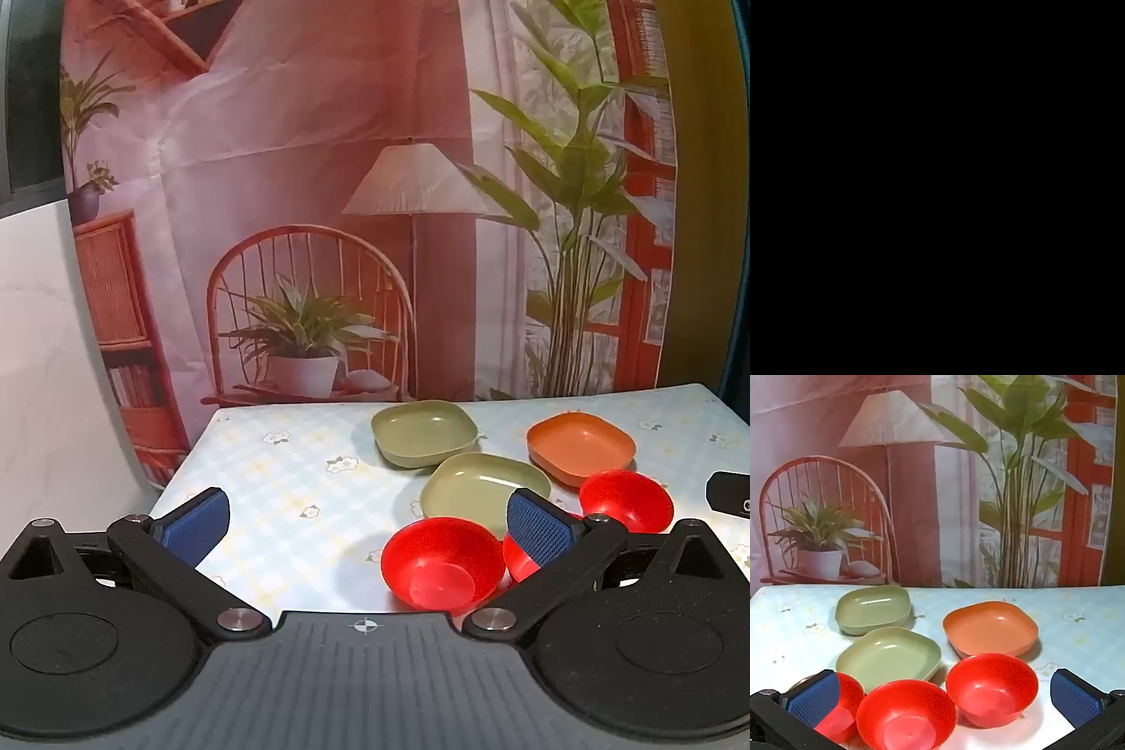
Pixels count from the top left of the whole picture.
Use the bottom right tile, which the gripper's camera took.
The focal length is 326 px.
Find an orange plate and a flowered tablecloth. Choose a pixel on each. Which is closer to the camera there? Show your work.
Orange plate: pixel (990, 628), depth ≈ 56.9 cm
Flowered tablecloth: pixel (1112, 640), depth ≈ 51.5 cm
Compare the depths: 51.5 < 56.9
Closer to the camera: flowered tablecloth
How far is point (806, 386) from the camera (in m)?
0.599
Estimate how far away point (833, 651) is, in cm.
54.1
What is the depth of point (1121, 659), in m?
0.471
